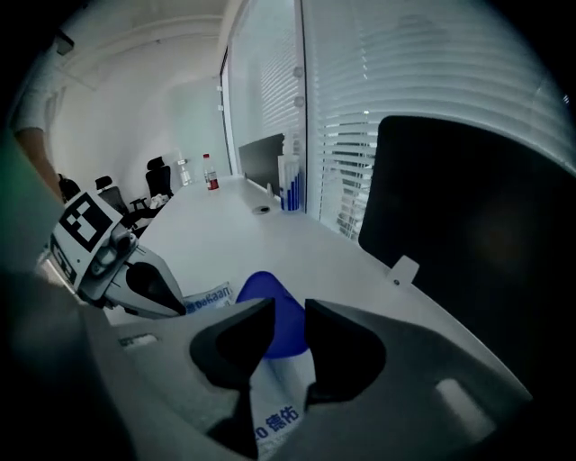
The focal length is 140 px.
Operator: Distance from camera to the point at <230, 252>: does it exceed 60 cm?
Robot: no
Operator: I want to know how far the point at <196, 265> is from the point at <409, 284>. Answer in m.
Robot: The distance is about 0.400 m.
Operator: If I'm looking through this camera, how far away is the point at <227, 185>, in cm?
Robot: Maybe 84.0 cm.
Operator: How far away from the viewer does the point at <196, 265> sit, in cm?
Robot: About 25.1 cm.
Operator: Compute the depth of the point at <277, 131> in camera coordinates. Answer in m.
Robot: About 0.483 m.
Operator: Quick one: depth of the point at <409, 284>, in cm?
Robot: Close to 16.8 cm.
